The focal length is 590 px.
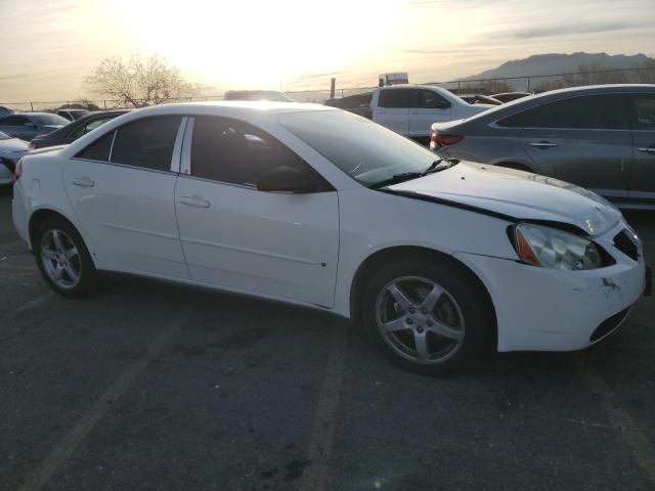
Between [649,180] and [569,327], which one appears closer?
[569,327]

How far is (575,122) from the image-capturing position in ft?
20.9

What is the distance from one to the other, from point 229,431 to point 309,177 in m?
1.50

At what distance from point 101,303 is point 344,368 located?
2.25 metres

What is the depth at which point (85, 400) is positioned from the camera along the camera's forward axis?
3.24m

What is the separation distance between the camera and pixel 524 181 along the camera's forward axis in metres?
3.89

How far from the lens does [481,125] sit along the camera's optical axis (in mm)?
6695

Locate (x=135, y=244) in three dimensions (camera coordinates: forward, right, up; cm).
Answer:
(421, -136, 0)

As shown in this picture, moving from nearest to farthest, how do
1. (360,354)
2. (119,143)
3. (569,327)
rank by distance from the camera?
(569,327), (360,354), (119,143)

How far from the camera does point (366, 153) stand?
396cm

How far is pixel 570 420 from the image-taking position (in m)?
2.90

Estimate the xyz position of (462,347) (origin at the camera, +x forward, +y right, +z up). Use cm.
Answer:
(319, 72, -55)

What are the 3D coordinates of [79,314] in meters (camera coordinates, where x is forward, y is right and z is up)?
(4.50, -1.89, -0.52)

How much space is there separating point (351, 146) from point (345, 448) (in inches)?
79.1

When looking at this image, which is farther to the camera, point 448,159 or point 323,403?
point 448,159

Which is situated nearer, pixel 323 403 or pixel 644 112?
pixel 323 403

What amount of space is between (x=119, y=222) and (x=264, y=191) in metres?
1.29

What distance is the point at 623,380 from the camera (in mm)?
3254

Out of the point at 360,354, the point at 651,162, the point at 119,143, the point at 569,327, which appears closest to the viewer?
the point at 569,327

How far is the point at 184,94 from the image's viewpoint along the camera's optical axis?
3731cm

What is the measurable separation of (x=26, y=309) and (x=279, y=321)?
6.77 ft

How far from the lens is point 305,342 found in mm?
3891

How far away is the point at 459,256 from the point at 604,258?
2.56ft
